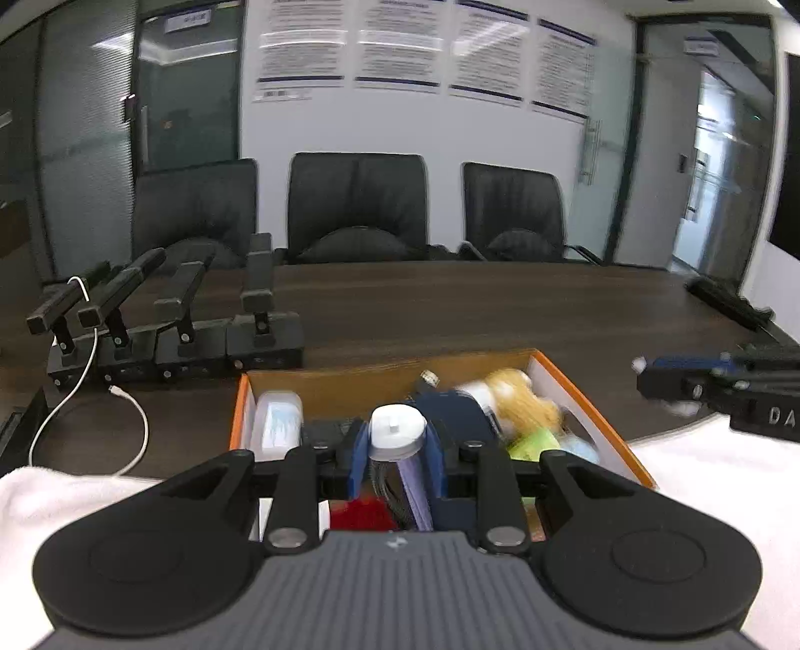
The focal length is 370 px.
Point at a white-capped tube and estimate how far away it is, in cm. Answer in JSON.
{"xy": [397, 429], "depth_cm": 13.4}
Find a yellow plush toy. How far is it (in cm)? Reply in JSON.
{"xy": [520, 400], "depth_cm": 35.7}
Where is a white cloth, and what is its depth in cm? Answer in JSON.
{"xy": [700, 474], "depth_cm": 31.2}
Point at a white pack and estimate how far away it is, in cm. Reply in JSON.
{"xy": [278, 425], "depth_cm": 29.3}
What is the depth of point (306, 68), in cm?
198.8
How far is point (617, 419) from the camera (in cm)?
41.1
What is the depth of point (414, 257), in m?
1.253
